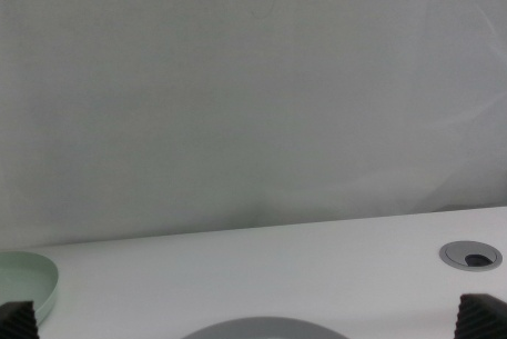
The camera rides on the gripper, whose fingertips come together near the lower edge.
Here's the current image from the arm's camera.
the round grey grommet separation from fingertips (millimetres) ... 448
